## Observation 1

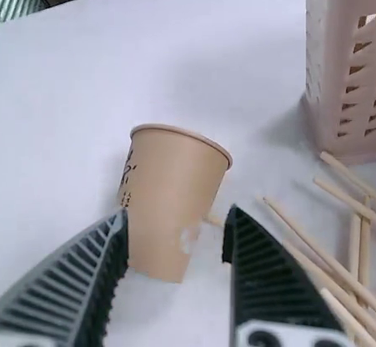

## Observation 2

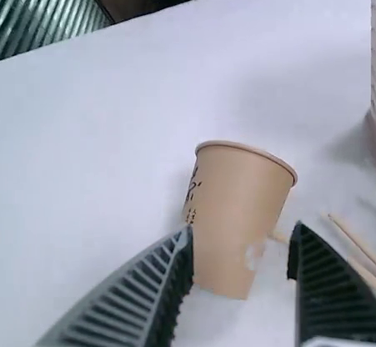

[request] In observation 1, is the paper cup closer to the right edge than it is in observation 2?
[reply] no
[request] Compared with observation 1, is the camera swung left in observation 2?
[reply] yes
